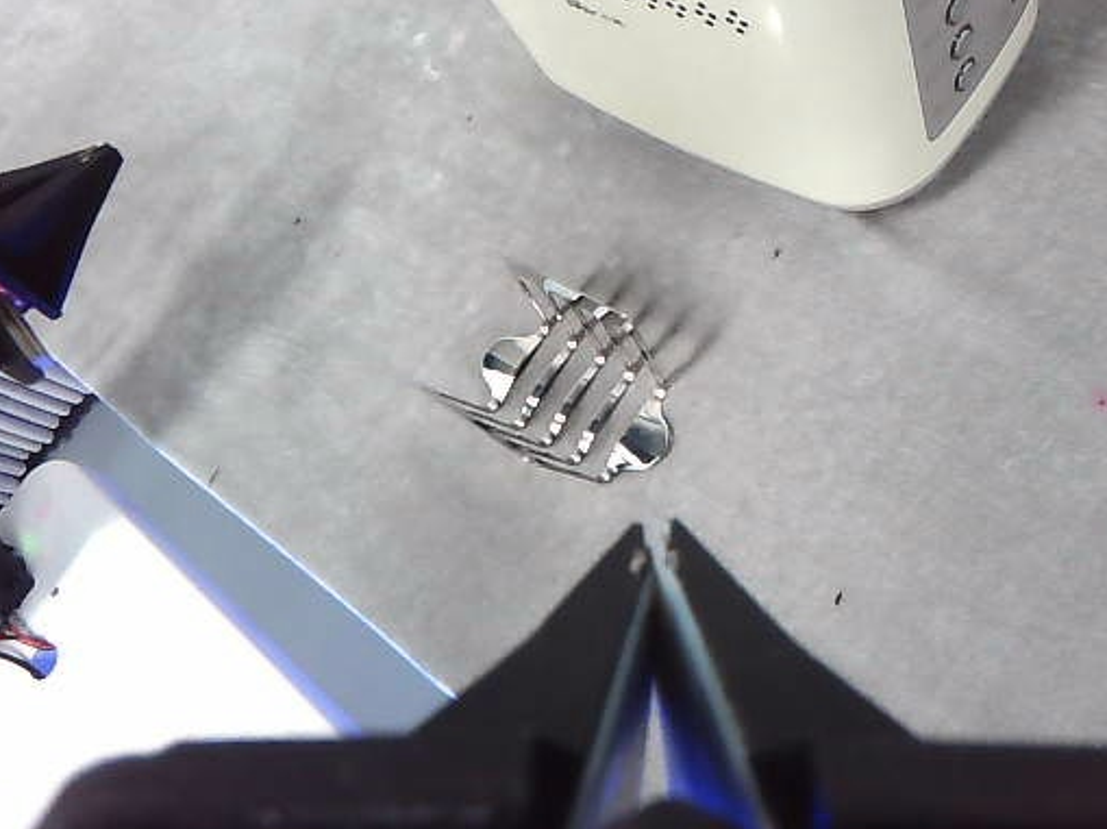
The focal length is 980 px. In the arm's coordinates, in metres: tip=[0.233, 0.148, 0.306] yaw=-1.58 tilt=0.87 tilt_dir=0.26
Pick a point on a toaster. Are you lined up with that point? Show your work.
Toaster: at (805, 11)
Spot straight below the gripper: (879, 763)
Offset right in the picture ~ 0.010 m, after correcting for the viewing angle (in raw pixels, the point is left of the landing spot)
Offset up in the picture ~ 0.219 m
Picture right, in the arm's axes = (cos(yaw), sin(yaw)) = (cos(-1.58), sin(-1.58)) = (-0.009, -1.000)
Picture up, in the arm's axes = (-sin(yaw), cos(yaw)) = (1.000, -0.009)
Move = offset right * picture right + offset up * picture up = 0.010 * (-0.009, -1.000) + 0.219 * (1.000, -0.009) = (0.219, -0.012) m
New position = tip + move = (0.233, 0.148) + (0.219, -0.012) = (0.452, 0.136) m
Length of the move = sqrt(0.219**2 + (-0.012)**2) = 0.219 m
Lined up (within 0.02 m)? 0.219 >= 0.02, so no
